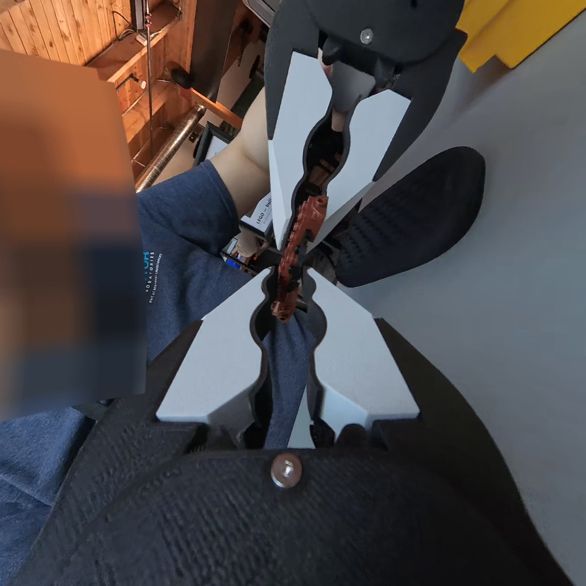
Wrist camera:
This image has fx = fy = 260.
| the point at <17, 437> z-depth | 265 mm |
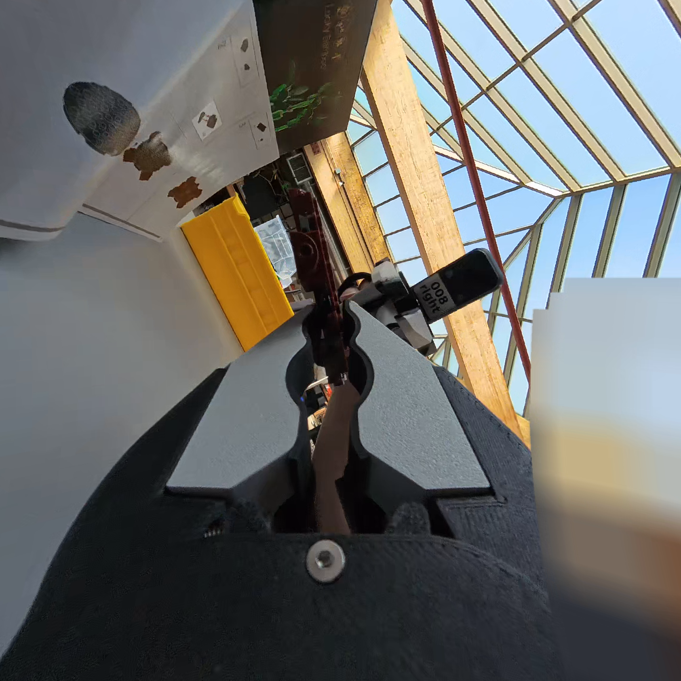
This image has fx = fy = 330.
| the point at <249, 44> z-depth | 222 mm |
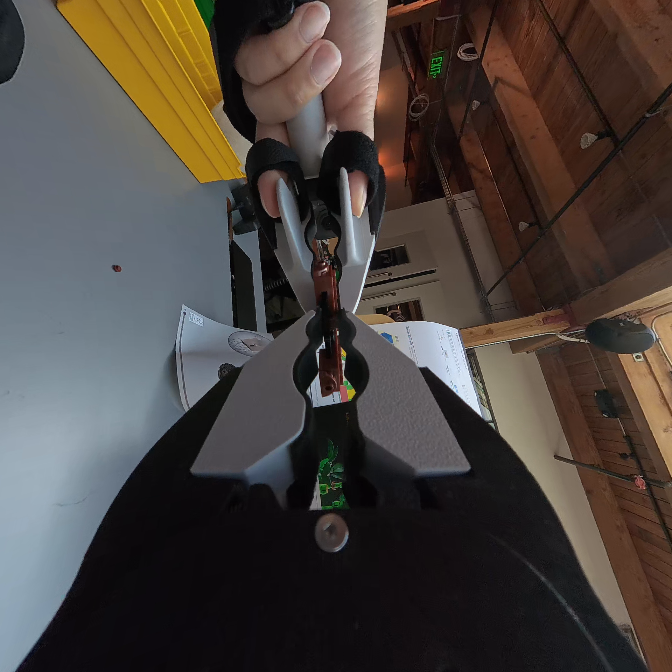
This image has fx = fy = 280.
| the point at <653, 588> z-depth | 3026 mm |
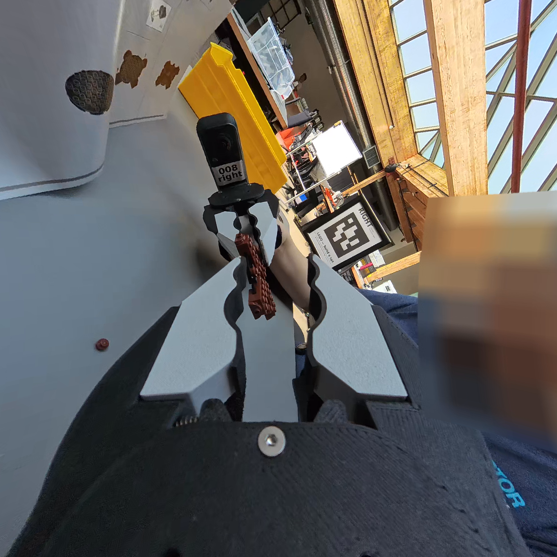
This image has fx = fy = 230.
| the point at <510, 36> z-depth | 4234 mm |
